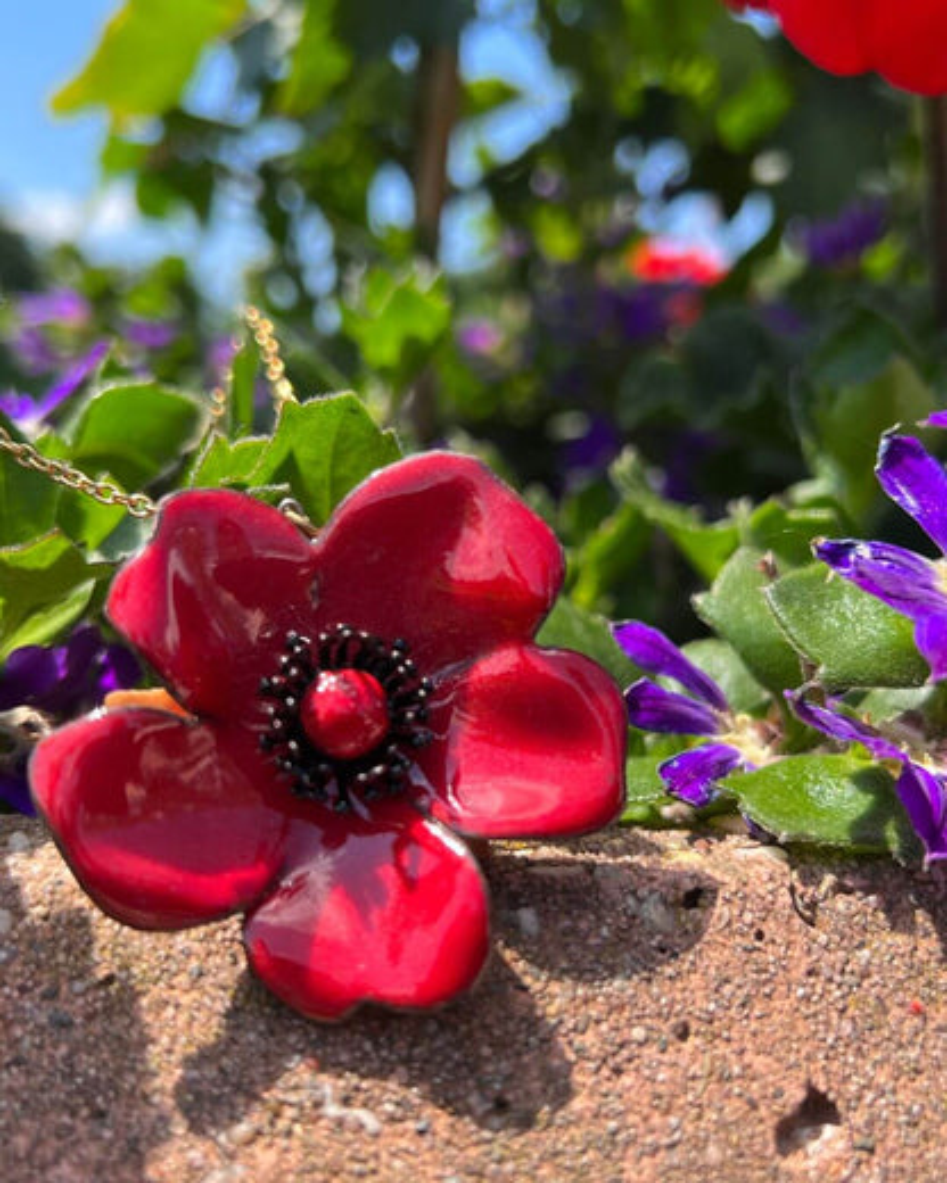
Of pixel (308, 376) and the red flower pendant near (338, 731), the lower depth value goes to the red flower pendant near (338, 731).
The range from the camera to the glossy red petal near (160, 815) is 20.8 cm.
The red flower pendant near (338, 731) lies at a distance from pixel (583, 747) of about 2.3 cm.
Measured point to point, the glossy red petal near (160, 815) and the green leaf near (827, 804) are 6.2 cm apart.
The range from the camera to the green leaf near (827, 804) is 22.2 cm.
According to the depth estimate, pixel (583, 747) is 21.5 cm from the camera.
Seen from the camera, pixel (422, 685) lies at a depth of 21.7 cm.
